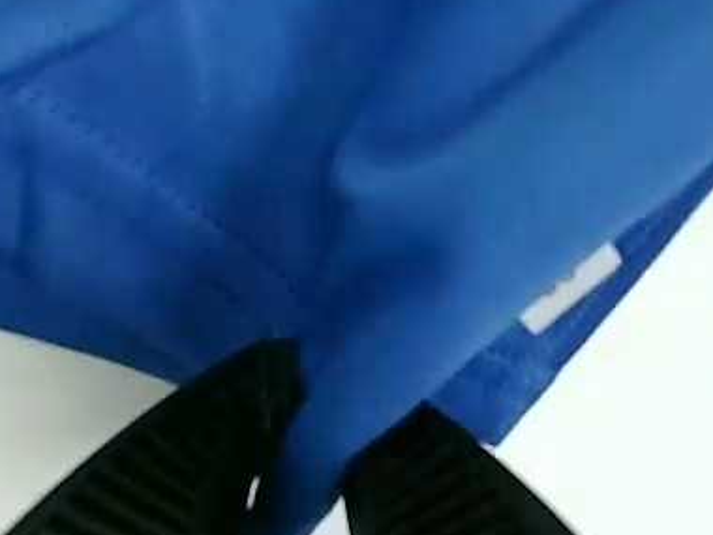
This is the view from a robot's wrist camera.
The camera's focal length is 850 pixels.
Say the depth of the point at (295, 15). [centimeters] 12.2 centimetres
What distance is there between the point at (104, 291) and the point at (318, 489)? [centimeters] 4.5 centimetres
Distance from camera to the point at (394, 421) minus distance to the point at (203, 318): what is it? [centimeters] -2.0 centimetres
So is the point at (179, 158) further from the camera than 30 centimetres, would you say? no
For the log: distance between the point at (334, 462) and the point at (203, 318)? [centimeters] 3.6 centimetres
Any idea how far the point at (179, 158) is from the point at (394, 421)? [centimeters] 5.1 centimetres
